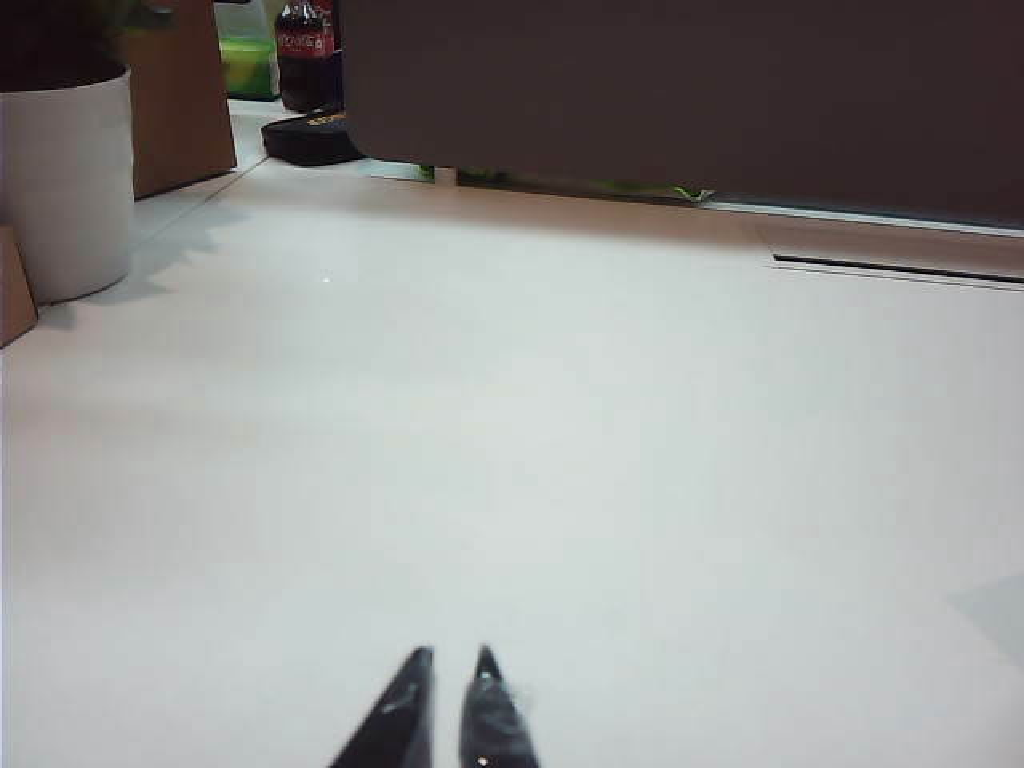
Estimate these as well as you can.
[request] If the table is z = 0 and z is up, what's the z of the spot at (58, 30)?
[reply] 15.9 cm.
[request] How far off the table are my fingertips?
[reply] 14.5 cm.
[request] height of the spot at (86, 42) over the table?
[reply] 15.0 cm.
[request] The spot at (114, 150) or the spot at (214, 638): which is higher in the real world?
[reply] The spot at (114, 150).
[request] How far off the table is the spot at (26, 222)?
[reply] 5.8 cm.
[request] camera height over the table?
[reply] 22.8 cm.
